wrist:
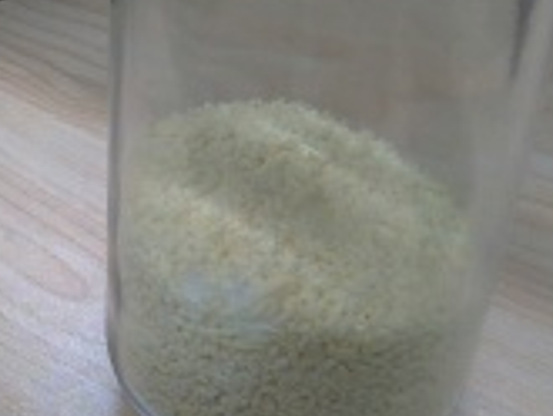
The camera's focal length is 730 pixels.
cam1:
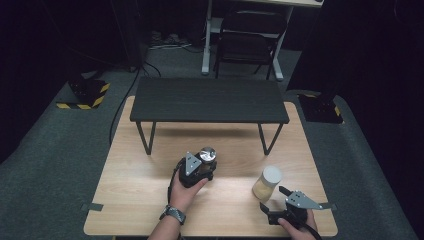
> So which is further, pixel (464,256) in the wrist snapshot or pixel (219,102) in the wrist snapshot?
pixel (464,256) in the wrist snapshot
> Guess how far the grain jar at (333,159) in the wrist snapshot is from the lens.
119 mm
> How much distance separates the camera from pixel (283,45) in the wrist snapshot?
109 mm
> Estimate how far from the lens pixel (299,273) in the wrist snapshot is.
130 mm
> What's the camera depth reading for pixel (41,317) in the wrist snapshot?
210 mm
